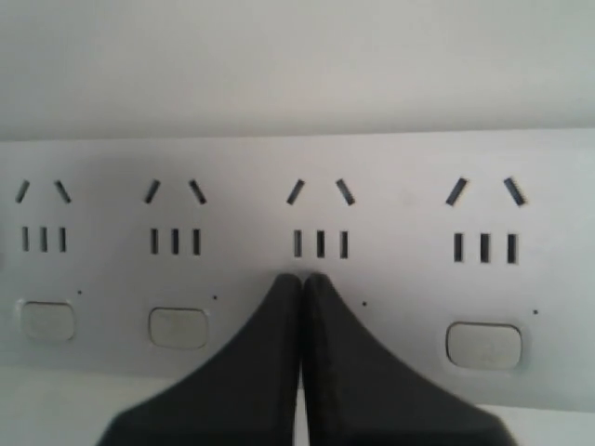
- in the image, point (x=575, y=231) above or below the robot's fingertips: Above
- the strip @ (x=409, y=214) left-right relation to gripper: Right
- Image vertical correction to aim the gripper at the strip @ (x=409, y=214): Up
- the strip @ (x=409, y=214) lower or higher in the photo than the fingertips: Higher
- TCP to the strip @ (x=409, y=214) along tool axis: 0.2 inches
